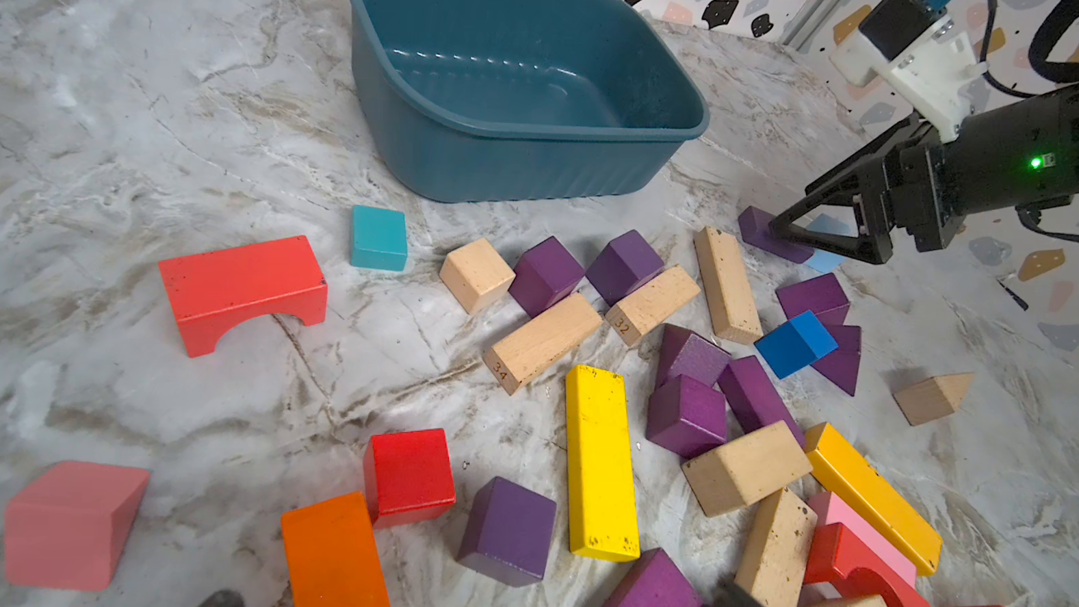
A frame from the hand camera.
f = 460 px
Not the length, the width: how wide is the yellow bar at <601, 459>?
1.3 inches
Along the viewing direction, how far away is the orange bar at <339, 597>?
6.0 inches
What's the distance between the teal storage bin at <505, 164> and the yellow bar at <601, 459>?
6.3 inches
